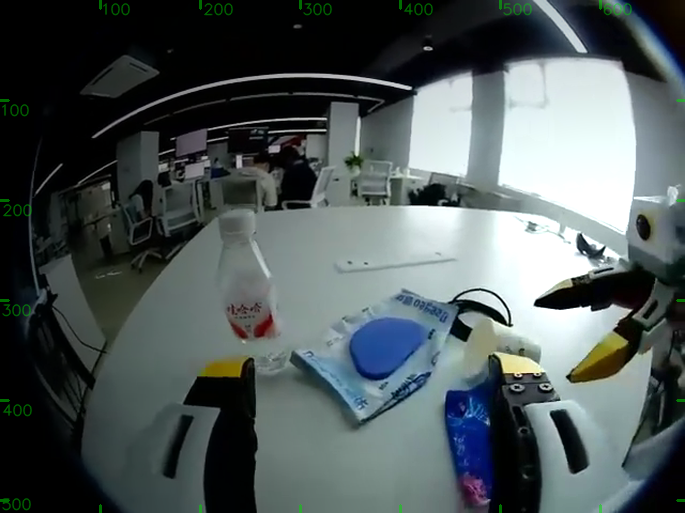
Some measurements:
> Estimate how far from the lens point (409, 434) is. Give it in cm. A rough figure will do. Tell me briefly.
It's about 16 cm away.
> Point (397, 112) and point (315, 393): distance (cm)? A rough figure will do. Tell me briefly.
About 536 cm.
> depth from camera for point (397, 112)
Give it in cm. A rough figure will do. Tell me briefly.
The camera is 420 cm from point (397, 112).
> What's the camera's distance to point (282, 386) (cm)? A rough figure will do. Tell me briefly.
The depth is 21 cm.
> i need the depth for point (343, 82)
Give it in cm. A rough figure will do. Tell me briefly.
Its depth is about 376 cm.
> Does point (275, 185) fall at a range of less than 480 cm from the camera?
Yes.
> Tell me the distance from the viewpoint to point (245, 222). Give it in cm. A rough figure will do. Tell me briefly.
About 16 cm.
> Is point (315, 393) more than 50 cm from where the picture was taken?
No.
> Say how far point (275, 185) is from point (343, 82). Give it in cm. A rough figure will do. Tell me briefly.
Somewhere around 364 cm.
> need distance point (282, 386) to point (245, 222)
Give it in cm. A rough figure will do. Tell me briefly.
About 17 cm.
